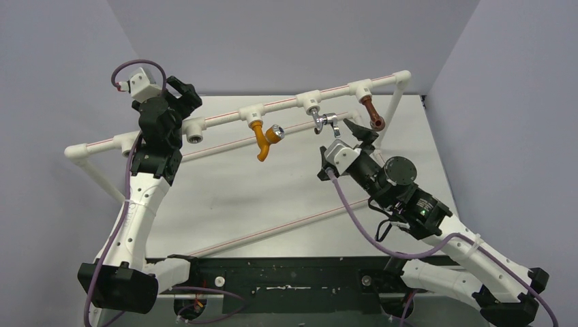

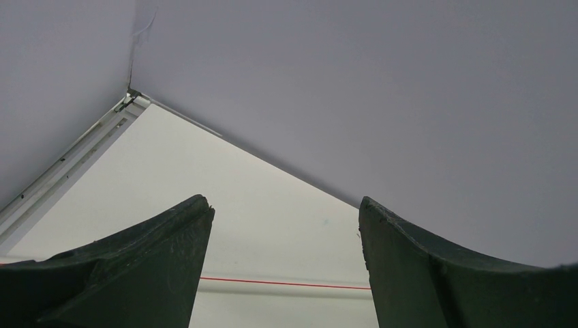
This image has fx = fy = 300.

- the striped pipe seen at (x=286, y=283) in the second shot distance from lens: 51.6 centimeters
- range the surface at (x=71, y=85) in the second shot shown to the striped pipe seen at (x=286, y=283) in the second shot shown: 45.9 centimeters
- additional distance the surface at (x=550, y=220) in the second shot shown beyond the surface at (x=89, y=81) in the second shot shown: 13.0 centimeters
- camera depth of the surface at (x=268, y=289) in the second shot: 49.4 centimeters
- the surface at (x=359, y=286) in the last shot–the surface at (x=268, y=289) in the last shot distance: 19.7 centimeters
